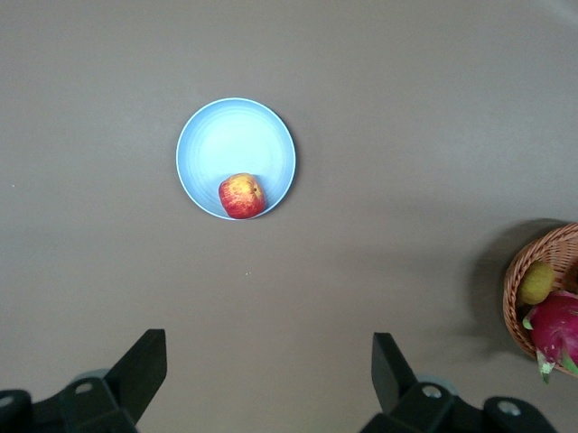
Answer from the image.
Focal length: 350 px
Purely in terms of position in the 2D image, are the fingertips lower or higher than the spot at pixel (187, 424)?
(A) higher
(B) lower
(A) higher
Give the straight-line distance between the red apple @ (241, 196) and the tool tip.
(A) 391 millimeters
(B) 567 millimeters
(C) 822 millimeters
(A) 391 millimeters
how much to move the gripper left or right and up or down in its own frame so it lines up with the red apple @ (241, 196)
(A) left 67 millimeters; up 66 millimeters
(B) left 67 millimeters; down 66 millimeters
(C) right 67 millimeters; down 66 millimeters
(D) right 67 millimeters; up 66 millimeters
(A) left 67 millimeters; up 66 millimeters
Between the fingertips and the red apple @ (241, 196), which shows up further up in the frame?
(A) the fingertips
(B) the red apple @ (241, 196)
(B) the red apple @ (241, 196)
